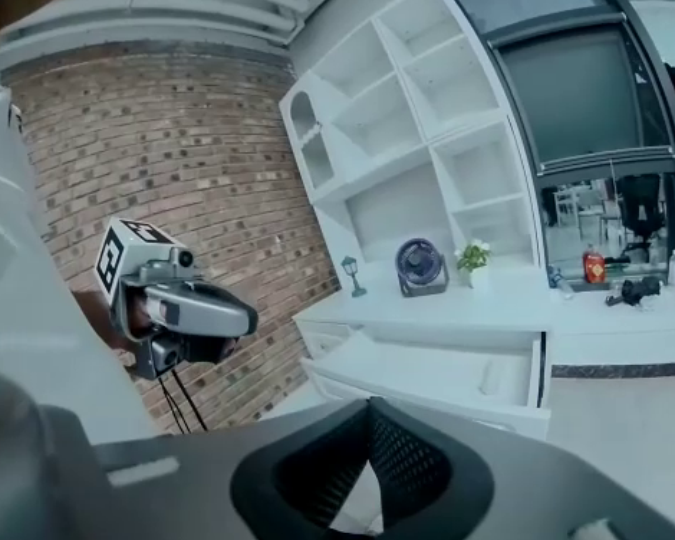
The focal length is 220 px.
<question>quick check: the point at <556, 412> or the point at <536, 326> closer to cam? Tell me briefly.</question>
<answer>The point at <536, 326>.</answer>
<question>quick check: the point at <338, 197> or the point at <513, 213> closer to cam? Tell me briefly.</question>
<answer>The point at <513, 213>.</answer>
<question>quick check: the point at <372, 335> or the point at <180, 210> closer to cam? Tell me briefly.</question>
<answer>The point at <372, 335>.</answer>
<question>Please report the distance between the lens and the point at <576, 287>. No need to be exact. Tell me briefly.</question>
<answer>789 millimetres from the camera.</answer>
